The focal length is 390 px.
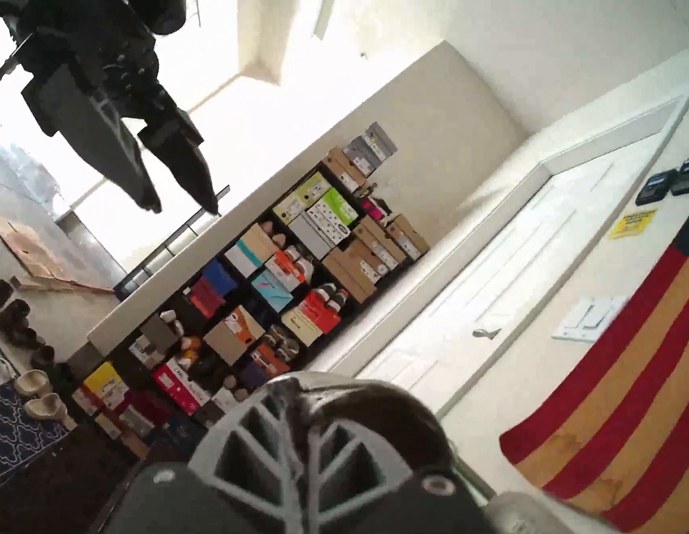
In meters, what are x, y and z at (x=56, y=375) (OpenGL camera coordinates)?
(-1.455, -0.541, -1.714)

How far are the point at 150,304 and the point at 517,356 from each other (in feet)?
5.86

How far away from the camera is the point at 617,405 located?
51.3cm

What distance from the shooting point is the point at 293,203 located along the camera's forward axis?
2.03 m

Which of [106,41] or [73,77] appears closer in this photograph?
[73,77]

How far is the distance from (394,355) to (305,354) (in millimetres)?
622

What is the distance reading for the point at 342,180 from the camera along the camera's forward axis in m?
2.12

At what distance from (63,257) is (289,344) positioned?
9.398 feet

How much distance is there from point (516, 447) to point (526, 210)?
1.50m

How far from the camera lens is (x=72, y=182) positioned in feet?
13.64

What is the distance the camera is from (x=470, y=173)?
254.0 cm

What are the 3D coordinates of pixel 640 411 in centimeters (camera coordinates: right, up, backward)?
(39.4, -18.5, -47.4)

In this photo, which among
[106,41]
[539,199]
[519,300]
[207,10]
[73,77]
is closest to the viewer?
[73,77]

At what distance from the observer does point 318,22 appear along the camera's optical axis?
3526mm

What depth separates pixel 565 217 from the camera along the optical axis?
4.683ft

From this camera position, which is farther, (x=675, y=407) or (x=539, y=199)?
(x=539, y=199)

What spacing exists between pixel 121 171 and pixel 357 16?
3573mm

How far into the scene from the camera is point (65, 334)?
2297mm

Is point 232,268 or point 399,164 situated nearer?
point 232,268

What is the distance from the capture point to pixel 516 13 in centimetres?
215.0

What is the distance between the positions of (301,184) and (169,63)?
3.81 metres

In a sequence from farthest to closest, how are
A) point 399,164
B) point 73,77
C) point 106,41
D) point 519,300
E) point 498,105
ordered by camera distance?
1. point 498,105
2. point 399,164
3. point 519,300
4. point 106,41
5. point 73,77

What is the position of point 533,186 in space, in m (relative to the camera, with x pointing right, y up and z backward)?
(0.933, 0.402, -1.948)
